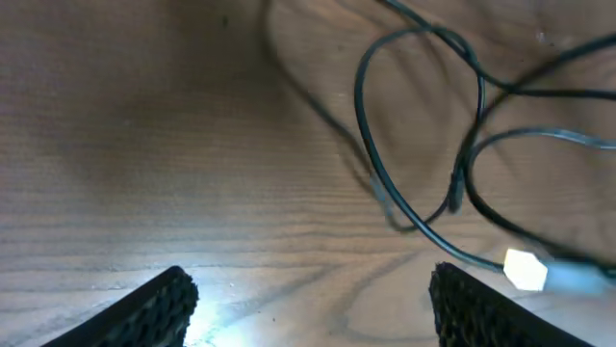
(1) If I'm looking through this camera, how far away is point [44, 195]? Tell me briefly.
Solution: It's about 15.8 centimeters away.
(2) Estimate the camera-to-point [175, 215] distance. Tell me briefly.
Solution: Roughly 18.5 centimeters.
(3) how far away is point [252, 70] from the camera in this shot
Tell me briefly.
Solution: 20.7 centimeters.
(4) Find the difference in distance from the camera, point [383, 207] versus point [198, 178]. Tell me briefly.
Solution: It's 6.2 centimeters deeper.
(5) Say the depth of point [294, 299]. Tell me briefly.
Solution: 21.8 centimeters.
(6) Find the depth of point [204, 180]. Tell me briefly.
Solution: Roughly 19.2 centimeters.
